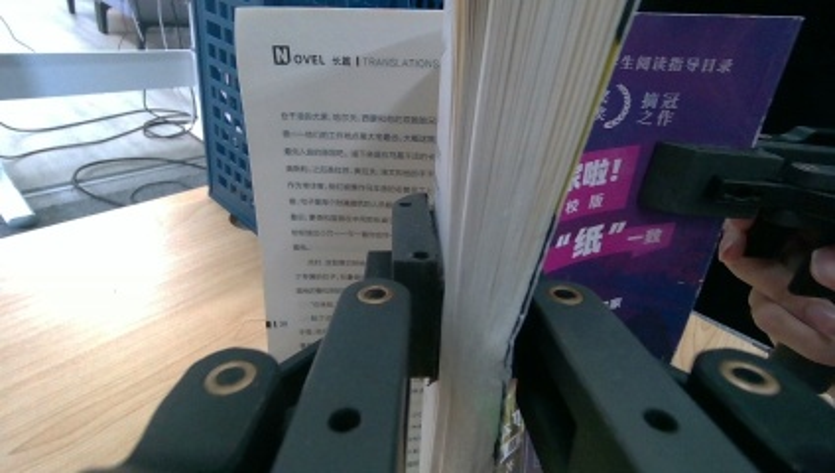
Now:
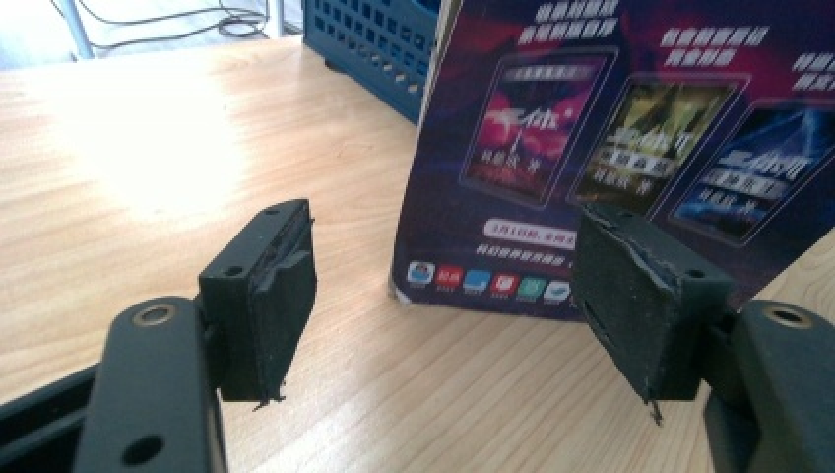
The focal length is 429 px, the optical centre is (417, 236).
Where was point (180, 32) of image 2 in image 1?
[101, 136]
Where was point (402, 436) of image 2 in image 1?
out of view
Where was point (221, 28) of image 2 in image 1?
[146, 130]
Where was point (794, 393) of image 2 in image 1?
on the gripper
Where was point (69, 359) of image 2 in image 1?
out of view
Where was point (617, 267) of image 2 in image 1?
on the gripper
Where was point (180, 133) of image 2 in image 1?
[63, 331]
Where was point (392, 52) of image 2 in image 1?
hidden
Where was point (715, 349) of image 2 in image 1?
on the gripper
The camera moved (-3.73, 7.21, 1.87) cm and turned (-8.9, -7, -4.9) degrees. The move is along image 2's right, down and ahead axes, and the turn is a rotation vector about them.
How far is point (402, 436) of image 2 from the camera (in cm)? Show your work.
Match in image 1: out of view, so can't triangulate
Depth ≈ 18.0 cm
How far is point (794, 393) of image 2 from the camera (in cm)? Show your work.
Match in image 1: it moves with the camera, so can't triangulate
Depth ≈ 5.0 cm
